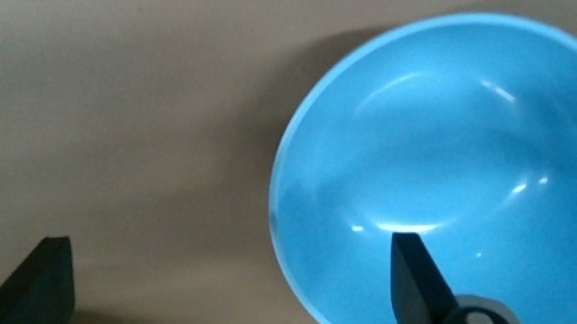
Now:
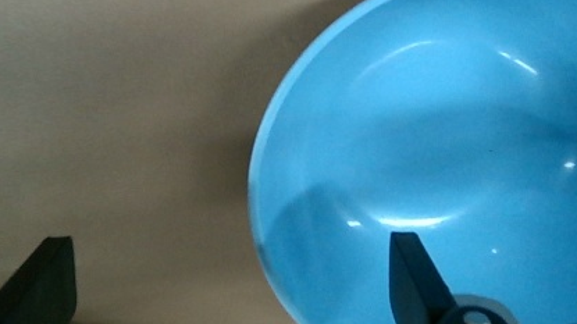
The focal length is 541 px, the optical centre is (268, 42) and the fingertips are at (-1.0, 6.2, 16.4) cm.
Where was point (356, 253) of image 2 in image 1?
[359, 255]
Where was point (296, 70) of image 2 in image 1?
[311, 97]
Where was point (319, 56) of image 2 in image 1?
[330, 85]
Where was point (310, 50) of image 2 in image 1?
[323, 81]
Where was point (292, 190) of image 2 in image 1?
[304, 199]
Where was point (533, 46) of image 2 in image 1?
[510, 78]
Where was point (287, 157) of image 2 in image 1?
[301, 170]
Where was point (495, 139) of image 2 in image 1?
[480, 157]
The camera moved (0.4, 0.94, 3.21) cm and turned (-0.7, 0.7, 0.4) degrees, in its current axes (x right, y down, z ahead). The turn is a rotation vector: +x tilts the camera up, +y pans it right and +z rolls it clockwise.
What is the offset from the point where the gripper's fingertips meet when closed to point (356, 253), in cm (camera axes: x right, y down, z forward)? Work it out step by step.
Match in image 1: (359, 255)
Lens distortion: small
With the camera's turn undone = (359, 255) rotated by (0.7, -0.7, -0.4) degrees = (353, 246)
Parallax in y = 246 - 253 = -7 px, too small to triangulate
Estimated depth ≈ 20.0 cm
Right of the camera = (x - centre x) × depth / focal length = (356 - 268) × 20.0 / 541 = 3.3 cm
Down from the camera = (y - centre y) × depth / focal length = (253 - 42) × 20.0 / 541 = 7.8 cm
Offset = (right, down, depth) - fingertips = (3.3, 7.8, 20.0) - (-1.0, 6.2, 16.4) = (4.3, 1.6, 3.6) cm
Between the fingers? no
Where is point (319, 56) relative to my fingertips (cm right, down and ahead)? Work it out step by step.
Match in image 1: (330, 85)
Lens distortion: small
With the camera's turn undone = (330, 85) rotated by (0.7, -0.7, -0.4) degrees = (324, 78)
Parallax in y = 78 - 56 = 22 px
Pixels from centre = 78 - 42 = 36 px
Depth = (focal length × move down - pixels from centre × move ahead) / parallax = (541 × 0.94 - 36 × 3.21) / 22 = (508.54 - 115.56) / 22 = 392.98 / 22 = 17.9 cm
Right of the camera = (x - centre x) × depth / focal length = (319 - 268) × 17.9 / 541 = 1.7 cm
Down from the camera = (y - centre y) × depth / focal length = (56 - 42) × 17.9 / 541 = 0.5 cm
Offset = (right, down, depth) - fingertips = (1.7, 0.5, 17.9) - (-1.0, 6.2, 16.4) = (2.7, -5.7, 1.5) cm
Between the fingers? no
